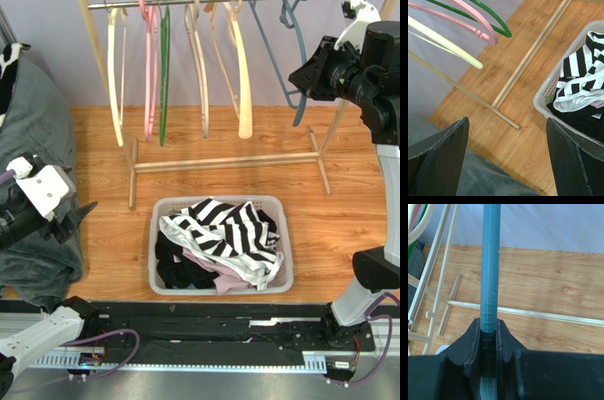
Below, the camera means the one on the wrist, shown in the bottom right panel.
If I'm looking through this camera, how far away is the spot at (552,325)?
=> Looking through the camera, the spot at (552,325) is about 59.6 centimeters away.
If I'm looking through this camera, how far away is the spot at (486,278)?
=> Looking through the camera, the spot at (486,278) is about 11.1 centimeters away.
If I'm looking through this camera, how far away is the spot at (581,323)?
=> Looking through the camera, the spot at (581,323) is about 56.8 centimeters away.
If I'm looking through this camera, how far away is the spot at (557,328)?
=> Looking through the camera, the spot at (557,328) is about 58.9 centimeters away.
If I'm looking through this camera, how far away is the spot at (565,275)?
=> Looking through the camera, the spot at (565,275) is about 64.2 centimeters away.
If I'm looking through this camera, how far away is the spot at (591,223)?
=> Looking through the camera, the spot at (591,223) is about 52.3 centimeters away.
